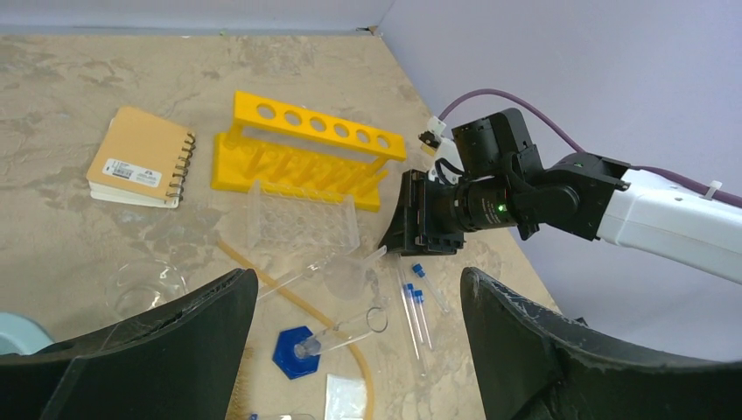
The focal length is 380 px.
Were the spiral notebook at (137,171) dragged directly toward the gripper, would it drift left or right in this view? right
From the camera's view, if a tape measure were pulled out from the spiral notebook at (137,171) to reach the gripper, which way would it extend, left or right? right
